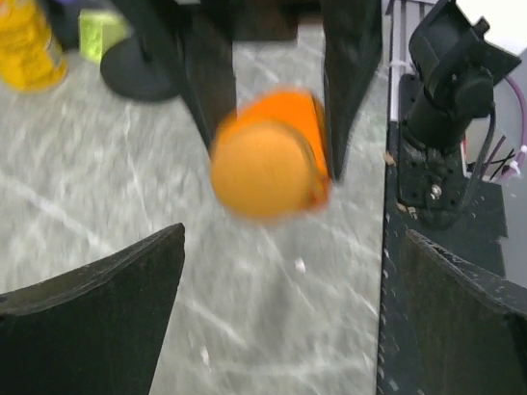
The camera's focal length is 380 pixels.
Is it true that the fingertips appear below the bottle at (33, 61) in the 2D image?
Yes.

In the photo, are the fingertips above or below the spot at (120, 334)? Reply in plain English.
The fingertips appear above the spot at (120, 334) in the photo.

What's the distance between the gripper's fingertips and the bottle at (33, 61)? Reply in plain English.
Around 400 millimetres to the bottle at (33, 61).

